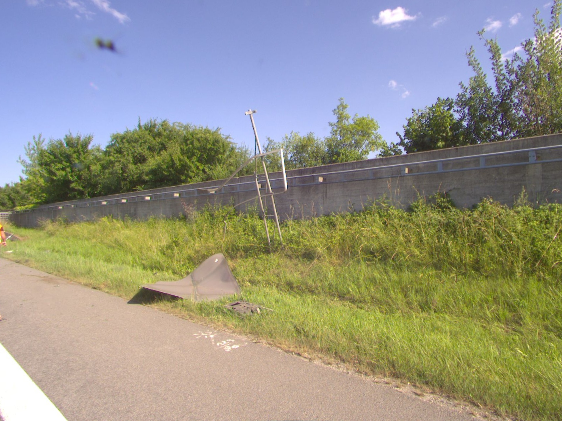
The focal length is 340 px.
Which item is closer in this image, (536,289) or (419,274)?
(536,289)

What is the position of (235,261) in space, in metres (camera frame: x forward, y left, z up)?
(9.60, 1.25, -1.37)

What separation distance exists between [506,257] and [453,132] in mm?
4644

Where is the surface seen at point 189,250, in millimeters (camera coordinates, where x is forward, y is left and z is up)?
(10886, 2875, -1212)

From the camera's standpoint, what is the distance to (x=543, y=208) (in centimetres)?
596

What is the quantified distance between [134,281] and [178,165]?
971 cm

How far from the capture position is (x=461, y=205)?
292 inches

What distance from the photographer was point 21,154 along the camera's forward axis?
1369 inches

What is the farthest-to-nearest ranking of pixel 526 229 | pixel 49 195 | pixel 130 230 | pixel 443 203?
pixel 49 195
pixel 130 230
pixel 443 203
pixel 526 229

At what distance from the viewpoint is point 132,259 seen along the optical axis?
40.3 feet

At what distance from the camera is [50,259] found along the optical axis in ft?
41.0

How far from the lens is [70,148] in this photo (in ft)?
84.9

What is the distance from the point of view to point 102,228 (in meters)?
17.7

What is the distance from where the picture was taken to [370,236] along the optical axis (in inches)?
304

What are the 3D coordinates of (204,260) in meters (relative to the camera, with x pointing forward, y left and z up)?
(10.45, 2.31, -1.47)

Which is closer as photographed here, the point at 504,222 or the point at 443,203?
the point at 504,222

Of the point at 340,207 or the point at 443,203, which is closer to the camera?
the point at 443,203

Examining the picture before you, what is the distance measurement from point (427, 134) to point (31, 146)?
129 ft

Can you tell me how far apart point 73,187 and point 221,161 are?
53.8 feet

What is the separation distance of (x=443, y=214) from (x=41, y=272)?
10811 mm

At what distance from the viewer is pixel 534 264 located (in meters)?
5.53

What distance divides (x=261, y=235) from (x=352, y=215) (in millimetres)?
2620

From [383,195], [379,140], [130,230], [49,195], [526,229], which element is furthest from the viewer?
[49,195]
